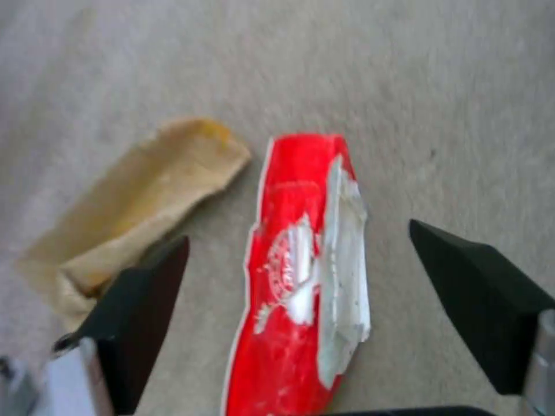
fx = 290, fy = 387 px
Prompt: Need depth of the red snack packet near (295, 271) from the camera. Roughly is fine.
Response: The red snack packet near (295, 271) sits about 177 mm away.

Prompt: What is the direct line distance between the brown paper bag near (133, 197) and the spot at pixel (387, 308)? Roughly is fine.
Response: 198 mm or so.

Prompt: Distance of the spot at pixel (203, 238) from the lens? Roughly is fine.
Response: 244 mm or so.

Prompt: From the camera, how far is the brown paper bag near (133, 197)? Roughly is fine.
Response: Close to 221 mm.

